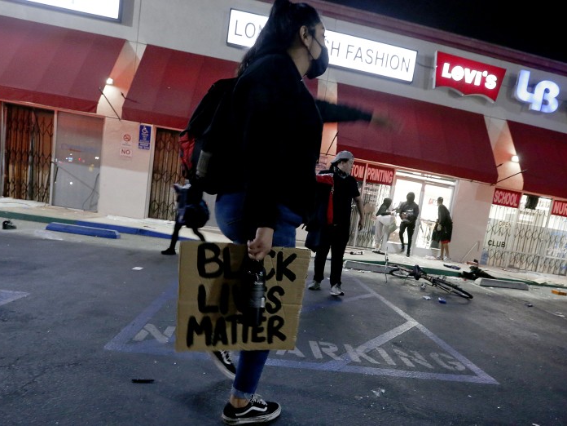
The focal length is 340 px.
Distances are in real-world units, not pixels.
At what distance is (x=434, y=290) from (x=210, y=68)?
324 inches

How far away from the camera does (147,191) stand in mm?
10145

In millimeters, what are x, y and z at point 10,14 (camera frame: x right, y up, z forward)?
(-7673, 5563, 9430)

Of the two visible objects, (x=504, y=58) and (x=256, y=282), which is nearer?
(x=256, y=282)

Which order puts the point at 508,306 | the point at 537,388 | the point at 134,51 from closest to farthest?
the point at 537,388 < the point at 508,306 < the point at 134,51

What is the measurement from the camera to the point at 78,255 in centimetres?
536

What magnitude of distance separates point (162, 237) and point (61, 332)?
5.66 metres

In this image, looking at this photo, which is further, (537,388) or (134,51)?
(134,51)

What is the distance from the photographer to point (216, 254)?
1.61m

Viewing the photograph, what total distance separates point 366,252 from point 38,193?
10.1 meters

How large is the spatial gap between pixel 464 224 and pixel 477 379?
9.41 metres

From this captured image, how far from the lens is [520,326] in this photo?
5.15 m

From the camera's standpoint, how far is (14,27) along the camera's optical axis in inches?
363

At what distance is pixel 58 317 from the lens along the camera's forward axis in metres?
3.01

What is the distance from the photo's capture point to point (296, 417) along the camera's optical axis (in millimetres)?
2059

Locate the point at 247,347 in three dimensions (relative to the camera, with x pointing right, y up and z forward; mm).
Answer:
(-182, -672, 1698)

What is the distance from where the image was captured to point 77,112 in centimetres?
962

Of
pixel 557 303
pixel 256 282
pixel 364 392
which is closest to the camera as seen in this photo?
pixel 256 282

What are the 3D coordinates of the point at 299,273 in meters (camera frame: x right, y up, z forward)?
(0.08, -0.31, 1.72)

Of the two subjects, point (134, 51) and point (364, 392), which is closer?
point (364, 392)

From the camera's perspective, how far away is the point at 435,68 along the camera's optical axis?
1084cm

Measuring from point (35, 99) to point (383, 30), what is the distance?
10.1 m

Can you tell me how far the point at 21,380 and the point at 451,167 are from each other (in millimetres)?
10265
